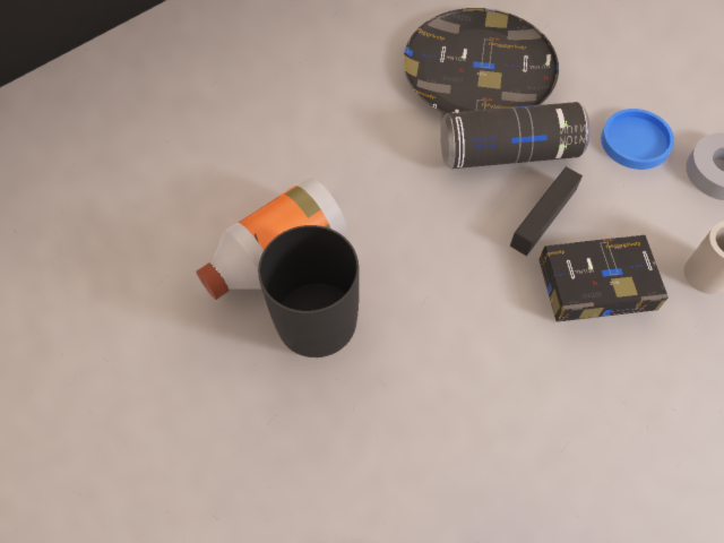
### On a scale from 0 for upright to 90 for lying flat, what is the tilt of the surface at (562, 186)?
90°

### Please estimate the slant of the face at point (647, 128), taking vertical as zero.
89°

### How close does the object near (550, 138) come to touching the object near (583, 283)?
10 cm

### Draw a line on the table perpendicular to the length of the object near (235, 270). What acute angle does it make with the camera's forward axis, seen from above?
39°

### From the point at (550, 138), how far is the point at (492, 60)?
15 cm

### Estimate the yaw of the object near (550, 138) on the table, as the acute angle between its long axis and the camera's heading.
85°

